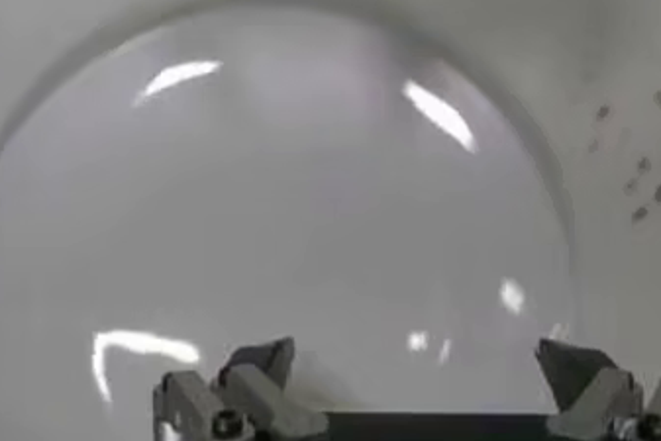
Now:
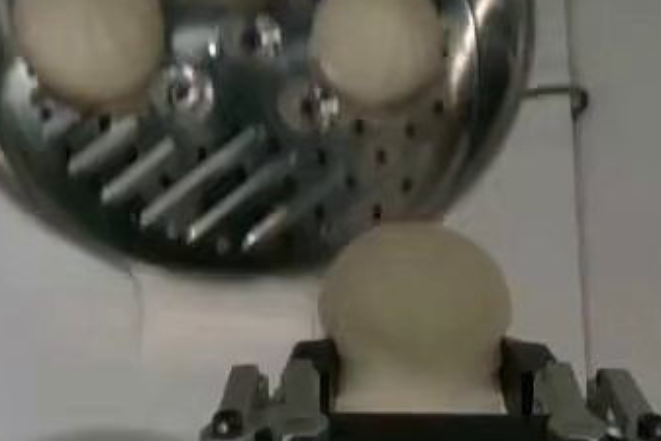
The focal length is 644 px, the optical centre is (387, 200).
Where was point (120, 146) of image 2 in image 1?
out of view
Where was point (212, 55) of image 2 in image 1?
out of view
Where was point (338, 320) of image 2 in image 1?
moved
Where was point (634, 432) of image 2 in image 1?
on the gripper
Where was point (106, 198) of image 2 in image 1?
out of view
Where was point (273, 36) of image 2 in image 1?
out of view
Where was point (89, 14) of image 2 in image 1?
out of view
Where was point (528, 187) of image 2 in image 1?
out of view
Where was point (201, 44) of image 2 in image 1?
out of view
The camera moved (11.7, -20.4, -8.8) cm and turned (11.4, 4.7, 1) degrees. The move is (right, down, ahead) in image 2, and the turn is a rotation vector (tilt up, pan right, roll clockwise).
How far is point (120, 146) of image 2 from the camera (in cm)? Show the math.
Match in image 1: out of view, so can't triangulate
Depth: about 35.5 cm
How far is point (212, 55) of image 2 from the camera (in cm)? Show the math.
Match in image 1: out of view, so can't triangulate
Depth: about 37.6 cm
